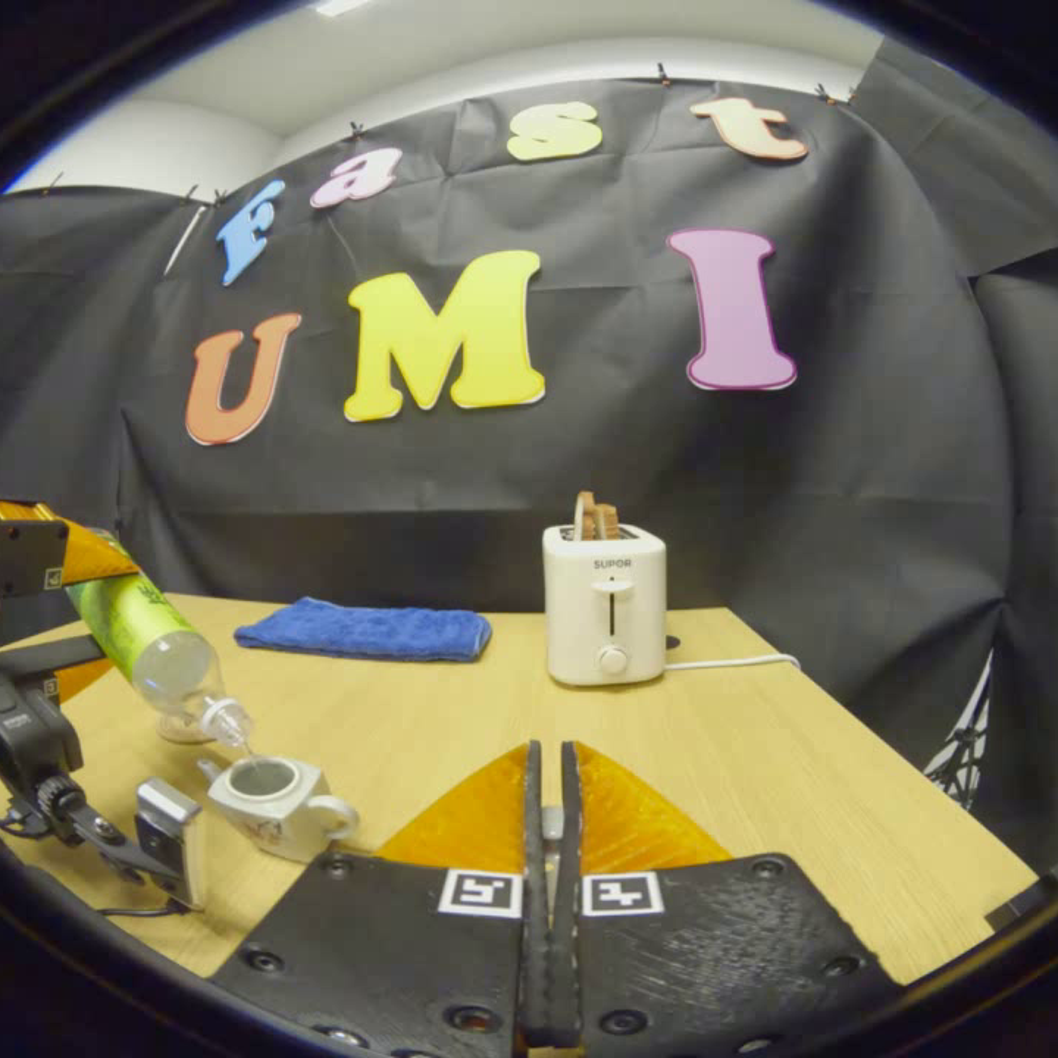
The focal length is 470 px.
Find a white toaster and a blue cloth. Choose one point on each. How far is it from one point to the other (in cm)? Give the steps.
White toaster: at (604, 575), depth ≈ 45.2 cm
Blue cloth: at (329, 629), depth ≈ 57.3 cm
Offset across the image ≈ 36.8 cm
Depth offset = 57.3 - 45.2 = 12.1 cm
Straight-line distance = sqrt(offset across the image^2 + depth offset^2) = sqrt(36.8^2 + 12.1^2) = 38.7 cm
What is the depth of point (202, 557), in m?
0.78
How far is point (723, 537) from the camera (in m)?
0.67
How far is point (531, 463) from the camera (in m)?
0.68
